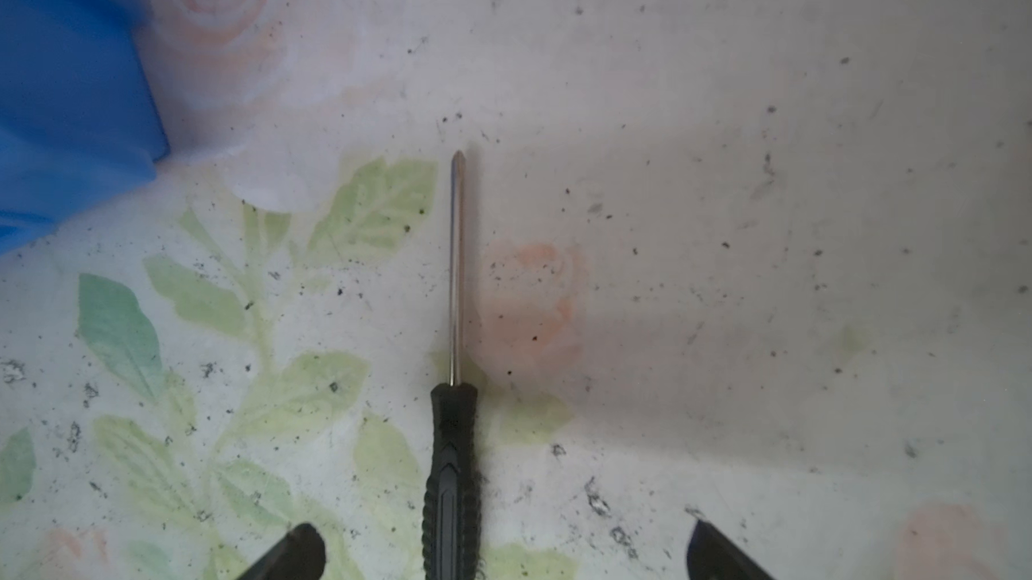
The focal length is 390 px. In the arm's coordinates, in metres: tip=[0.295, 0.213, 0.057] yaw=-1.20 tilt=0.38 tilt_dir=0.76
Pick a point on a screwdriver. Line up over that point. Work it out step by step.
Screwdriver: at (450, 513)
Spot straight below the gripper: (517, 453)
Error right in the image ≈ -0.021 m
Error up in the image ≈ -0.014 m
Image right, in the arm's axes = (cos(yaw), sin(yaw)) = (cos(-1.20), sin(-1.20)) = (0.362, -0.932)
Image up, in the arm's axes = (-sin(yaw), cos(yaw)) = (0.932, 0.362)
Move = error right × image right + error up × image up = -0.021 × (0.362, -0.932) + (-0.014) × (0.932, 0.362) = (-0.021, 0.015) m
New position = tip + move = (0.295, 0.213) + (-0.021, 0.015) = (0.274, 0.228) m
Distance to move = √((-0.021)² + 0.015²) = 0.026 m
Lined up before the move (within 0.02 m)? 0.026 ≥ 0.02, so no
